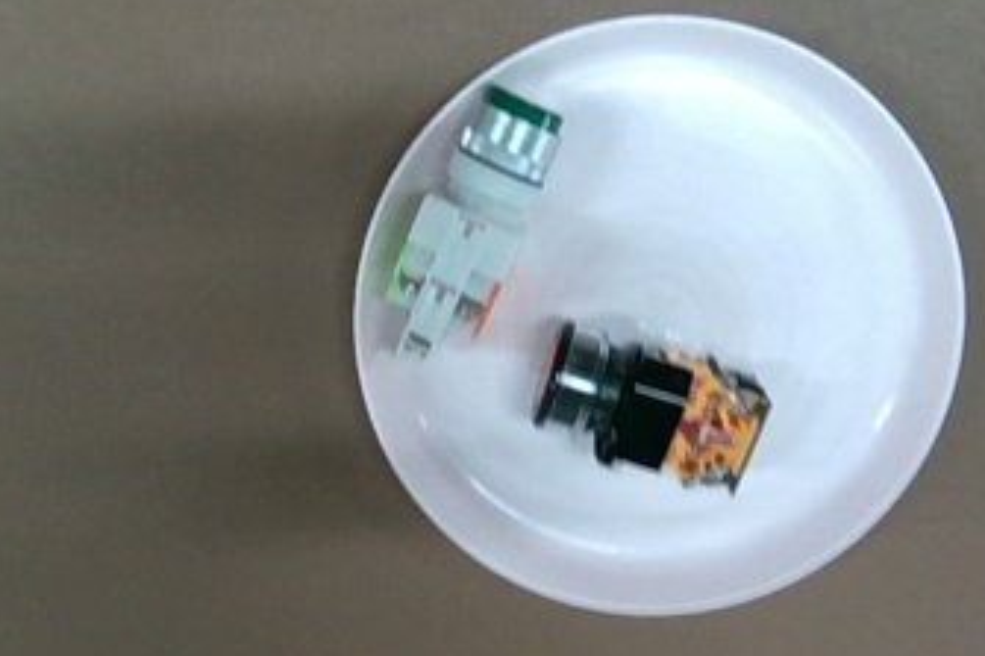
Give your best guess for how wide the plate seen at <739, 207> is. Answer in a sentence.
The real width of the plate seen at <739, 207> is roughly 7.3 in.

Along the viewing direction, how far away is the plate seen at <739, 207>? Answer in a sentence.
From the viewpoint of this photo, the plate seen at <739, 207> is 13.7 in away.

